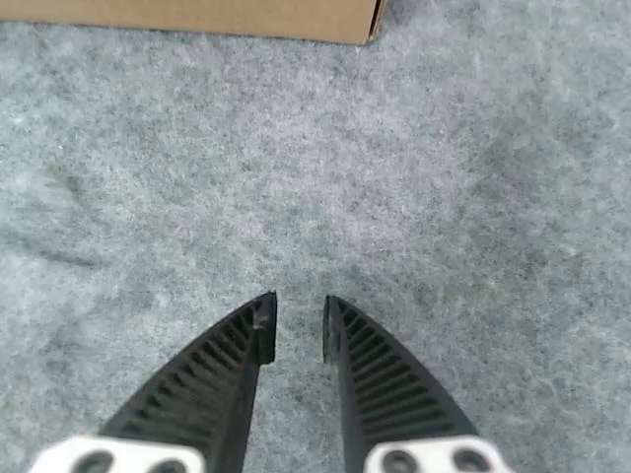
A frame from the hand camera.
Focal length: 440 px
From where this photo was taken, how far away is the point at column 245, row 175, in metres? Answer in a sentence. Looking through the camera, the point at column 245, row 175 is about 0.156 metres away.
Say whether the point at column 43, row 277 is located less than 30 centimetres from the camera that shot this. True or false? true
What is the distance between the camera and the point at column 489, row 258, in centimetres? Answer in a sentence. The camera is separated from the point at column 489, row 258 by 15.3 centimetres.
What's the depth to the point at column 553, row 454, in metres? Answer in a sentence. The range from the camera to the point at column 553, row 454 is 0.142 metres.
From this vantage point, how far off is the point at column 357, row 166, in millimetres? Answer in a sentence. Relative to the camera, the point at column 357, row 166 sits at a depth of 158 millimetres.
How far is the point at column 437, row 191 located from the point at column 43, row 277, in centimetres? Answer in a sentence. The segment joining the point at column 437, row 191 and the point at column 43, row 277 has a length of 13.6 centimetres.
